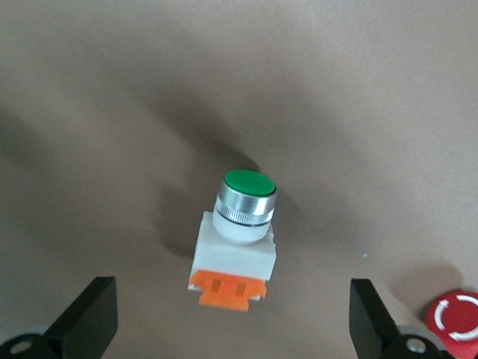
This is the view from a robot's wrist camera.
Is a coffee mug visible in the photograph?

No, none is visible.

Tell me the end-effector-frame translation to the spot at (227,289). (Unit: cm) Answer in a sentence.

Reaching the spot at (227,289) means the fingers travel 0.5 cm to the left, 1.2 cm down and 2.2 cm forward.

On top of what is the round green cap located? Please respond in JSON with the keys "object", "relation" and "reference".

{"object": "round green cap", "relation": "on", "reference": "silver ring"}

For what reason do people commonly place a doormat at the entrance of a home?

A doormat allows people to wipe dirt and moisture from their shoes before entering.

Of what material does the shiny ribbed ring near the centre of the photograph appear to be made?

The ring appears to be made of metal.

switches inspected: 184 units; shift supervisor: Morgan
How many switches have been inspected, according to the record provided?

184 units

